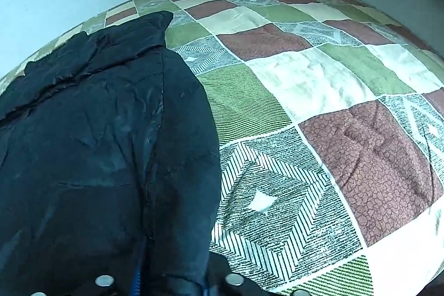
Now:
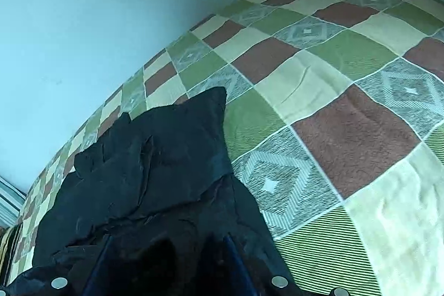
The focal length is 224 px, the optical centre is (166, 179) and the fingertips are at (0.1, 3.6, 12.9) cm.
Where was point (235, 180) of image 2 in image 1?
[165, 49]
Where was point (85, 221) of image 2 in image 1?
[31, 89]
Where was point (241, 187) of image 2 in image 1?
[169, 52]
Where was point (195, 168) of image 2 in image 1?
[137, 39]
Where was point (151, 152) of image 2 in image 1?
[104, 42]
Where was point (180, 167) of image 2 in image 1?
[126, 42]
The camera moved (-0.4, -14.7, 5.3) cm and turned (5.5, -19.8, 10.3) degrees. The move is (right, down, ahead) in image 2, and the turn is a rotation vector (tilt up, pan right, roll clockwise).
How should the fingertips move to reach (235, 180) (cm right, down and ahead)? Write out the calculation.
In image 1: (165, 49)
Lens distortion: too large to triangulate
Estimated depth ≈ 19.8 cm
Right of the camera ≈ 6.3 cm
Down from the camera ≈ 0.2 cm
Offset = (right, down, depth) - fingertips = (6.3, 0.2, 19.8) - (0.1, 3.6, 12.9) = (6.2, -3.4, 6.9) cm
Between the fingers? no
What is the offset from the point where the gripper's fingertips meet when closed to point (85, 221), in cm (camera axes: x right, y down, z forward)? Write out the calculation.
In image 1: (31, 89)
Lens distortion: too large to triangulate
Estimated depth ≈ 32.8 cm
Right of the camera ≈ -12.6 cm
Down from the camera ≈ 6.5 cm
Offset = (right, down, depth) - fingertips = (-12.6, 6.5, 32.8) - (0.1, 3.6, 12.9) = (-12.7, 2.9, 19.9) cm
Between the fingers? no
